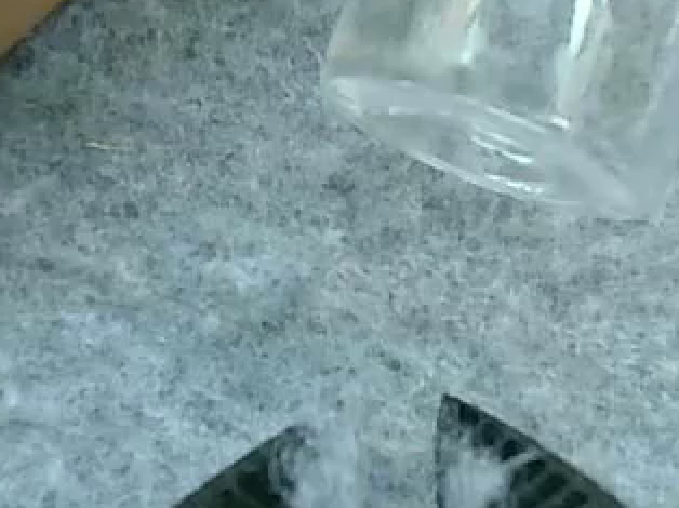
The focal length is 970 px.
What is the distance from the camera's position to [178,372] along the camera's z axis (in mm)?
133

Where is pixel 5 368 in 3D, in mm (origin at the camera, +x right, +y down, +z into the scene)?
(-45, 16, 136)

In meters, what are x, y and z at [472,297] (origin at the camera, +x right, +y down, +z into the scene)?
(0.018, 0.006, 0.129)

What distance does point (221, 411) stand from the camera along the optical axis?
13.2 cm

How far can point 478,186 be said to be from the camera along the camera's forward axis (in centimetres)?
13.0

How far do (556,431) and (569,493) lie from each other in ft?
0.068

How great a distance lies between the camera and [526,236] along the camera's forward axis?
0.129m

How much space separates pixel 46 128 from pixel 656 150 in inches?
3.26

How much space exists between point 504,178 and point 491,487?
4.2 centimetres

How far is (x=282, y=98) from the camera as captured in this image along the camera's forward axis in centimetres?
13.4

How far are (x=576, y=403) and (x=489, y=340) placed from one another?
1.4cm

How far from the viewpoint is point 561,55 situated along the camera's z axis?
0.130 m

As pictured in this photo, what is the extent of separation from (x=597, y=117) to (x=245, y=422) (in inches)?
2.46

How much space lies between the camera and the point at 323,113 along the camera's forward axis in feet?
0.437

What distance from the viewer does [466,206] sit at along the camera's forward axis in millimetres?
130

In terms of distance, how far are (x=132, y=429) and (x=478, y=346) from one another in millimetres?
48

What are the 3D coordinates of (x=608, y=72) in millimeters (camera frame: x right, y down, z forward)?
(36, -24, 129)

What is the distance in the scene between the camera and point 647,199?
127mm
